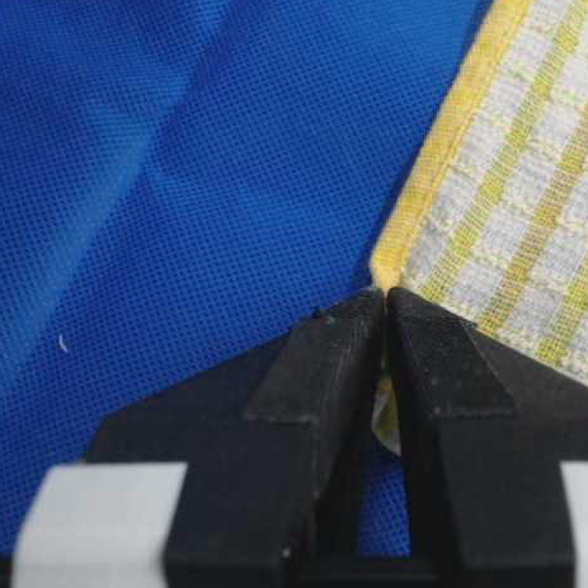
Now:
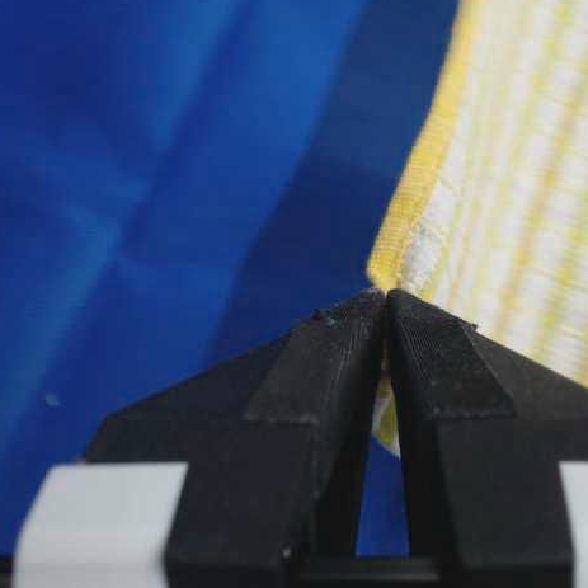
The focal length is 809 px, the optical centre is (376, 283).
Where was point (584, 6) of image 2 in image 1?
out of view
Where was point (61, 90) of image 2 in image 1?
out of view
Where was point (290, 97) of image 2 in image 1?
out of view
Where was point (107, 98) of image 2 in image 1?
out of view
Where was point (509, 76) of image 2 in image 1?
out of view
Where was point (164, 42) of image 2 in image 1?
out of view
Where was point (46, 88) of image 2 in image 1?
out of view
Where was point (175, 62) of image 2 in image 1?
out of view
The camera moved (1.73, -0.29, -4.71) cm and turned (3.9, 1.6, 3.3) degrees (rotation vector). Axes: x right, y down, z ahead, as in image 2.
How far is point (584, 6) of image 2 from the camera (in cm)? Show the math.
Same point in image 1: out of view, so can't triangulate
Estimated depth ~ 25.3 cm
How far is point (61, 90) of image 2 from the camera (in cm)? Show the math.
Same point in image 1: out of view, so can't triangulate
Estimated depth ~ 25.7 cm
